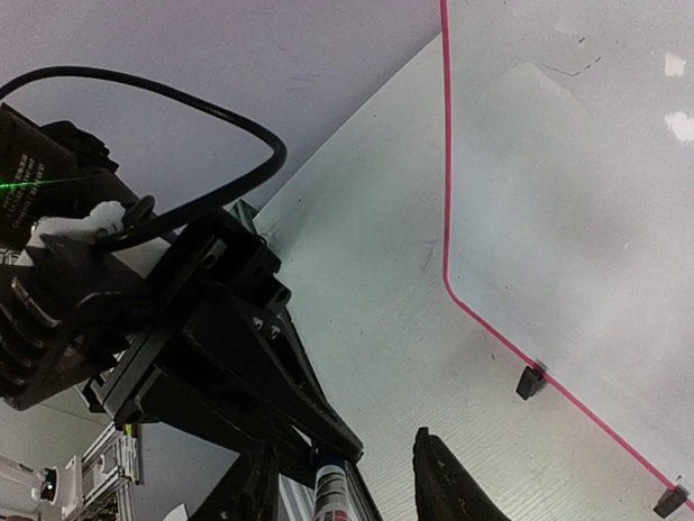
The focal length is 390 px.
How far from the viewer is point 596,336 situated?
22.2cm

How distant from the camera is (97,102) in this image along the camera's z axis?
1.707ft

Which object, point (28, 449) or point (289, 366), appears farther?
point (28, 449)

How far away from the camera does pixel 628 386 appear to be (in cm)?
20.5

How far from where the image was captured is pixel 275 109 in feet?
2.152

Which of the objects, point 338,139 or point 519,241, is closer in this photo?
point 519,241

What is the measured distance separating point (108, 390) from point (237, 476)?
0.091 meters

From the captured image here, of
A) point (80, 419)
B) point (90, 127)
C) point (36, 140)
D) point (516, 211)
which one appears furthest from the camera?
point (80, 419)

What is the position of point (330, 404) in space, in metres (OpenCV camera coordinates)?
(-0.019, 0.171, 0.436)

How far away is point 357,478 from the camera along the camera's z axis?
37.0 centimetres

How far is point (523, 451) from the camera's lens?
284 millimetres

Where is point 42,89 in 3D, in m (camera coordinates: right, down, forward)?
(-0.504, -0.285, 0.459)

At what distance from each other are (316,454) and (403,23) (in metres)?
0.730

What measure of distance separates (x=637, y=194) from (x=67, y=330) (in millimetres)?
235

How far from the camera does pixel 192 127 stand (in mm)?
618

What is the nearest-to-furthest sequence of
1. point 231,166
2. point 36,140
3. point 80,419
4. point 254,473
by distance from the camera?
point 254,473 → point 36,140 → point 231,166 → point 80,419

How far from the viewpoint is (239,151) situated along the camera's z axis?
68.0 centimetres

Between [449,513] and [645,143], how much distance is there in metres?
0.184

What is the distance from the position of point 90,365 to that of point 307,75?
25.74 inches

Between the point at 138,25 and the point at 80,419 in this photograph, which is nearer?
the point at 138,25

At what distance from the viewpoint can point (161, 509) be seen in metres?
0.534

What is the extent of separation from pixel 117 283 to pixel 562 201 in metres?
0.229

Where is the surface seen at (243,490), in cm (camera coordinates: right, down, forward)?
(-2.1, 4.7, 6.7)
